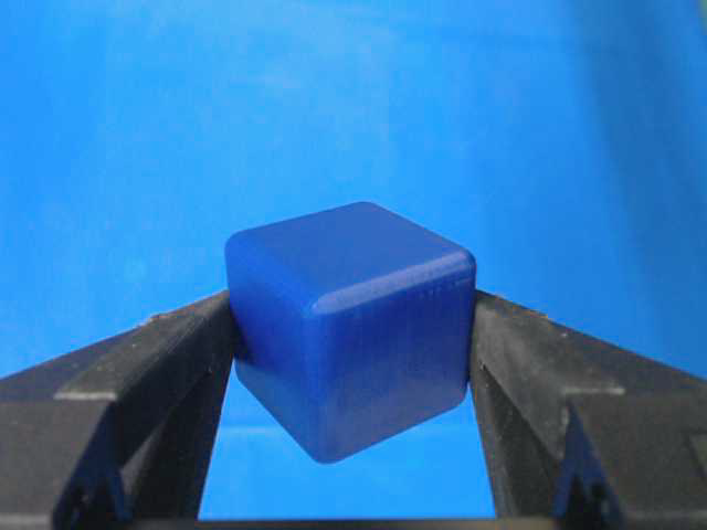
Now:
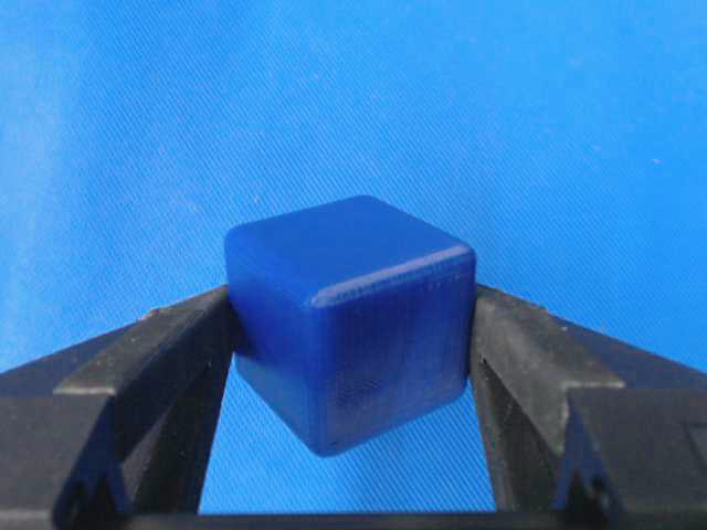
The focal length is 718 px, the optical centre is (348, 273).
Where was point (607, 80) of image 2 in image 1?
[290, 93]
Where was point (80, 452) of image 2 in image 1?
on the gripper
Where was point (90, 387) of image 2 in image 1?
on the gripper
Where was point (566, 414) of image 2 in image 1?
on the gripper
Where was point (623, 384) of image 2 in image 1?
on the gripper
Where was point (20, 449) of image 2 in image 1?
on the gripper
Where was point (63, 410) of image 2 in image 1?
on the gripper
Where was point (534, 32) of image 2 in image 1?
[246, 68]
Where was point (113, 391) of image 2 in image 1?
on the gripper
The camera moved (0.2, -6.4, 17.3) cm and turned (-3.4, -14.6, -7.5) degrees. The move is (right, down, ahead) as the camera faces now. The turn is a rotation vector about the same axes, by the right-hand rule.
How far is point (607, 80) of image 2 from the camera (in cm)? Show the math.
Match in image 1: (290, 93)
Lens distortion: small
Corrected for the turn = (290, 93) rotated by (3.4, 14.6, 7.5) degrees = (502, 49)
Disparity in x = 502 − 607 = -105 px
Pixels from centre = 502 − 348 = 154 px
Depth = (focal length × move right − pixels from centre × move ahead) / disparity = (718 × 0.2 − 154 × 17.3) / (-105) = (143.6 − 2664.2) / (-105) = -2520.6 / (-105) = 24.0 cm
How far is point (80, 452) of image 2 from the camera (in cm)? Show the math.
Match in image 1: it moves with the camera, so can't triangulate
Estimated depth ≈ 8.1 cm
